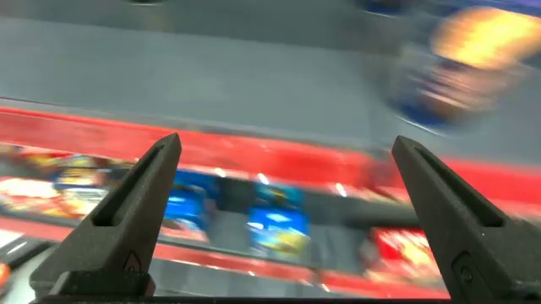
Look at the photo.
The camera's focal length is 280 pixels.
As far as I can tell, the blue can at x=469, y=73 is twenty-three centimetres from the camera.
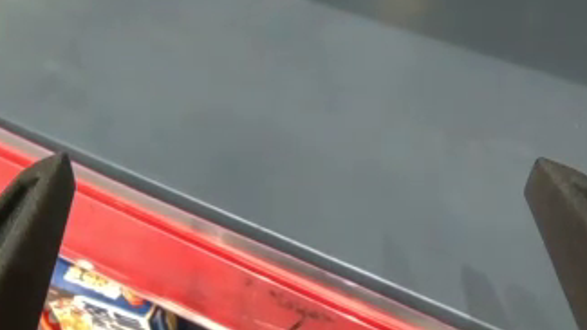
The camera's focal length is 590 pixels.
As far as I can tell, the shelf at x=318, y=103 is twenty-nine centimetres from the camera.
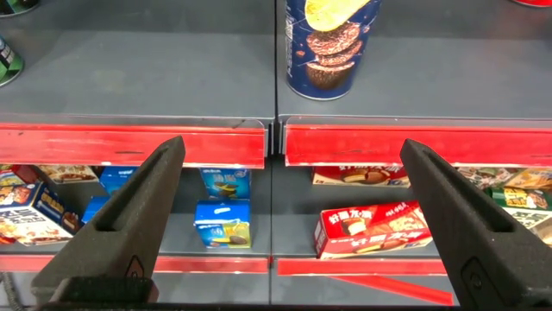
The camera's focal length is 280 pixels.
As far as I can tell, point x=157, y=231 is ten centimetres from the camera.
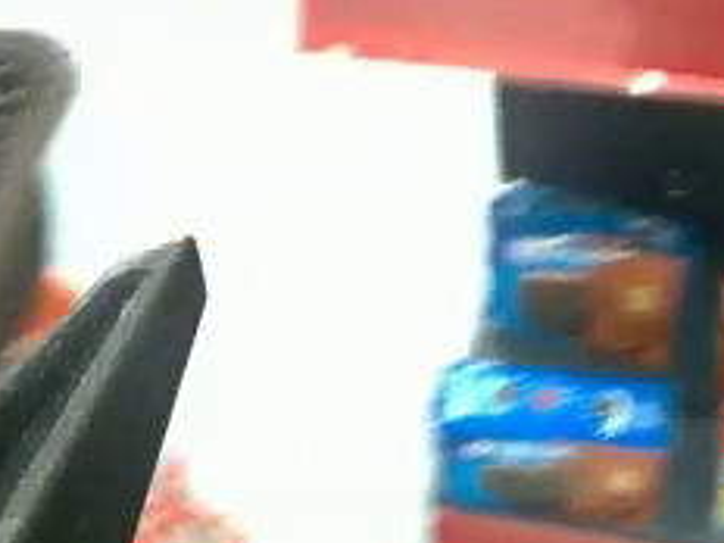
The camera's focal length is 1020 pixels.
As far as I can tell, point x=500, y=516 is sixty-three centimetres from the camera.
